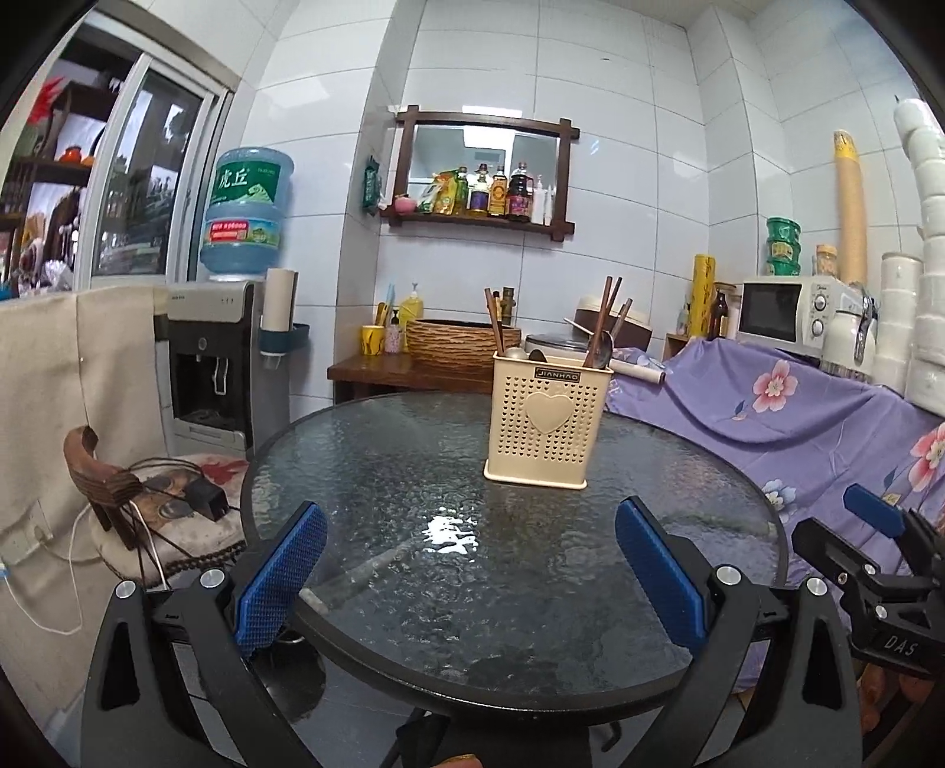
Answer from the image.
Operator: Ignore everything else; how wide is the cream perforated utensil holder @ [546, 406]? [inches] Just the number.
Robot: 5
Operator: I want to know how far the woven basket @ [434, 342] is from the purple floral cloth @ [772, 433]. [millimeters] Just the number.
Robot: 991
